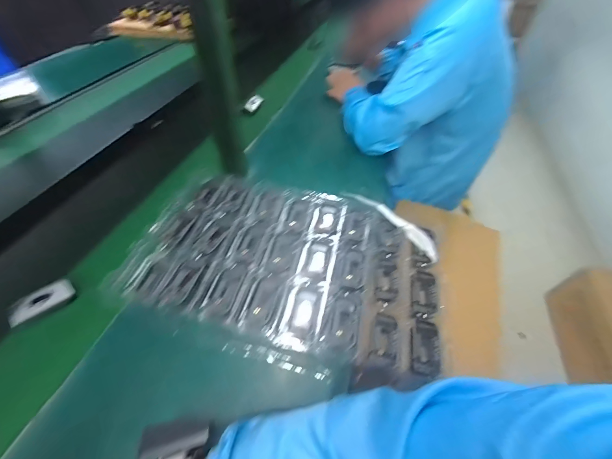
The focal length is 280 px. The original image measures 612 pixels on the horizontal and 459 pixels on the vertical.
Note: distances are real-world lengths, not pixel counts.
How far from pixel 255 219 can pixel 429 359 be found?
353mm

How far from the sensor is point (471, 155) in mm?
833

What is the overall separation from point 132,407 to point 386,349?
33.1 cm

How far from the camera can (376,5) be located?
761mm

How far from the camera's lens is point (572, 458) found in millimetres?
140

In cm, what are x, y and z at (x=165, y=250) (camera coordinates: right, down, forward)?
(-23.2, 3.5, 46.4)

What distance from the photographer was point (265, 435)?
29.3cm

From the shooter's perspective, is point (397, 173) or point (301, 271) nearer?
point (301, 271)

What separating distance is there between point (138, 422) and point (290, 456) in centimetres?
19.2

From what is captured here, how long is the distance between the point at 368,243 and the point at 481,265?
23.70 inches

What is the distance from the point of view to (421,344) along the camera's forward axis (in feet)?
1.323

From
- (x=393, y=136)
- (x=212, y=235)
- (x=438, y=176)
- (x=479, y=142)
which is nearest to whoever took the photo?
(x=212, y=235)

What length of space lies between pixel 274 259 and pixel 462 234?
703 mm

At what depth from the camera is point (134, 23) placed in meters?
1.262

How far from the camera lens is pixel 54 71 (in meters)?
1.164

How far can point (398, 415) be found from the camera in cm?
25.9

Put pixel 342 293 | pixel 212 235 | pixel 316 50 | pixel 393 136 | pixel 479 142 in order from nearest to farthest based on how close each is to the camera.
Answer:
1. pixel 342 293
2. pixel 212 235
3. pixel 393 136
4. pixel 479 142
5. pixel 316 50

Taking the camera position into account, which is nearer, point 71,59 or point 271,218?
point 271,218

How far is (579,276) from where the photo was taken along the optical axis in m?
1.043

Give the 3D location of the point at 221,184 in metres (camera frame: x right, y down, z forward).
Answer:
(-0.170, -0.090, 0.563)

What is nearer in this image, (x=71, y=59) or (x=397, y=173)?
(x=397, y=173)

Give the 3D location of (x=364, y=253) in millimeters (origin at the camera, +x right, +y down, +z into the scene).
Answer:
(102, 42, 489)

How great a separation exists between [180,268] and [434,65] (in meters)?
0.661
